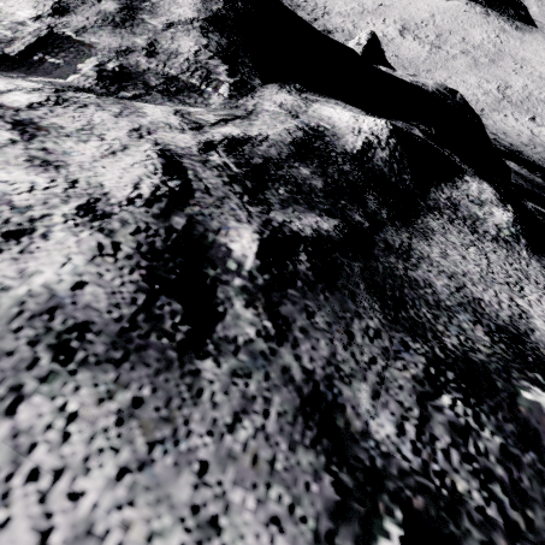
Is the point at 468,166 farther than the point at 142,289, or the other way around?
the point at 468,166

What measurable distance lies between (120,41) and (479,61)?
60267mm

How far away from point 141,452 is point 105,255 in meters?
0.68

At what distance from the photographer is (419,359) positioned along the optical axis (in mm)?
1486

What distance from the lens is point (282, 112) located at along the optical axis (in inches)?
124

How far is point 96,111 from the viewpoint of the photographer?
2.16m

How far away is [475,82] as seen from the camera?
45.7 metres

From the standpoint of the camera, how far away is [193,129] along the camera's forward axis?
235cm

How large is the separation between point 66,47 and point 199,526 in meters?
3.67

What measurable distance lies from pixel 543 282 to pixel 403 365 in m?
1.66

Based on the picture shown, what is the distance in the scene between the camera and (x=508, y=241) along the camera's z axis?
2896mm

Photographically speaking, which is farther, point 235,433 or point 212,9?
point 212,9

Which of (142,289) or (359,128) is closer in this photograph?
(142,289)

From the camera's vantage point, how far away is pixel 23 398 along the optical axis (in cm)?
85

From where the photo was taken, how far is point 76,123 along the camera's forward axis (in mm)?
1988

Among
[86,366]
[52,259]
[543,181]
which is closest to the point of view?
[86,366]

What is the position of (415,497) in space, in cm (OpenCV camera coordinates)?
(39, 61, 104)

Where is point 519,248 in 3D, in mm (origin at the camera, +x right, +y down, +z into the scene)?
(1737, -160, 2868)

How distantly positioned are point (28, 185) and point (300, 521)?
1.49 m

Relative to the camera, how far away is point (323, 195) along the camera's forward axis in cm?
228

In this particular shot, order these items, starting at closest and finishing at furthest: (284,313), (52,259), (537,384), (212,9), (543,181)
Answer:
1. (52,259)
2. (284,313)
3. (537,384)
4. (212,9)
5. (543,181)

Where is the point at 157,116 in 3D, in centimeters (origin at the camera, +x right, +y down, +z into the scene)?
(-71, -94, 235)

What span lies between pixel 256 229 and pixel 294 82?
2929 millimetres
